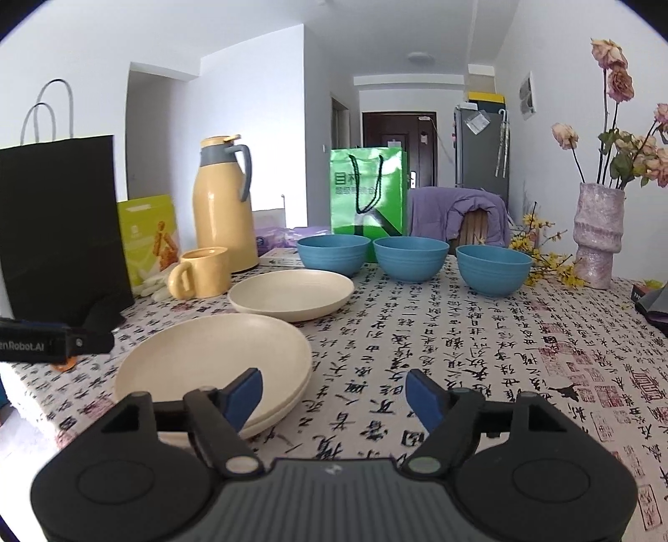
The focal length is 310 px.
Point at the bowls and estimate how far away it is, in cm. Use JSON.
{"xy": [411, 259], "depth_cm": 53.2}
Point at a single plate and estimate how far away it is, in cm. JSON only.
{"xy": [292, 294], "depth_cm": 54.1}
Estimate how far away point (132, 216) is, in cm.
52.7
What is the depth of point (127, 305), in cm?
49.4
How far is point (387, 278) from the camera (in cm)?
61.5
